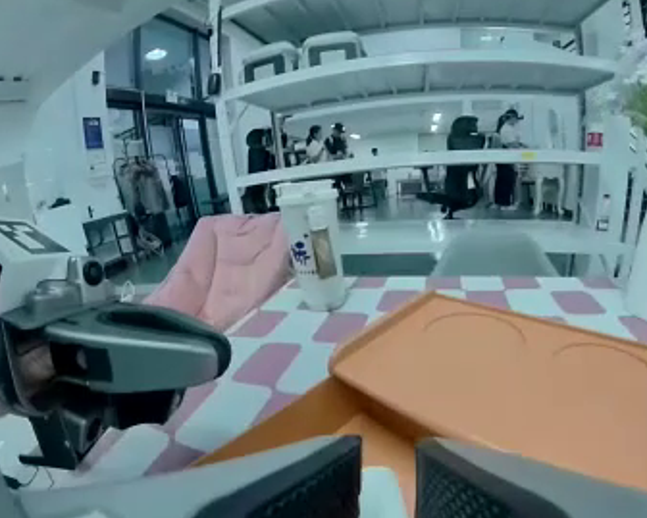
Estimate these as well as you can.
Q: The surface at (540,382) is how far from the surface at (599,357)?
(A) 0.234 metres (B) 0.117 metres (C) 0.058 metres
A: C
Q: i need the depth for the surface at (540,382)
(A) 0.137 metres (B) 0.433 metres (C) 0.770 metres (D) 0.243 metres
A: A
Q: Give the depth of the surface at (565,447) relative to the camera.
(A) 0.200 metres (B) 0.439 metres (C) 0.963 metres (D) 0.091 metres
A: D
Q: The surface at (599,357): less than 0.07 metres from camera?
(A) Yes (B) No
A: B
